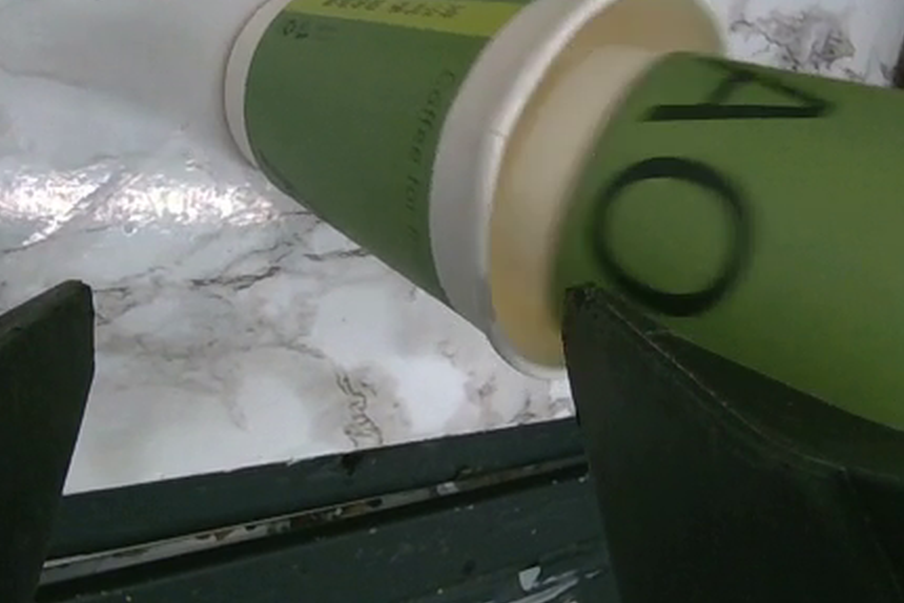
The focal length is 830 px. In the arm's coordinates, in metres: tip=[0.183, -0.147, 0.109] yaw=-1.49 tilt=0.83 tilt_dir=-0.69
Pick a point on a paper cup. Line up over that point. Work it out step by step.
Paper cup: pixel (425, 112)
Where the gripper would land: (119, 177)
Gap right in the image ≈ 0.026 m
Gap up in the image ≈ 0.030 m
Image right, in the arm's axes = (cos(yaw), sin(yaw)) = (cos(-1.49), sin(-1.49)) = (0.081, -0.997)
Image up, in the arm's axes = (-sin(yaw), cos(yaw)) = (0.997, 0.081)
Move = gap right * image right + gap up * image up = 0.026 * (0.081, -0.997) + 0.030 * (0.997, 0.081) = (0.032, -0.023) m
New position = tip + move = (0.183, -0.147) + (0.032, -0.023) = (0.215, -0.170) m
Distance to move = sqrt(0.032^2 + (-0.023)^2) = 0.039 m
Lined up already (within 0.02 m)? 0.039 >= 0.02, so no
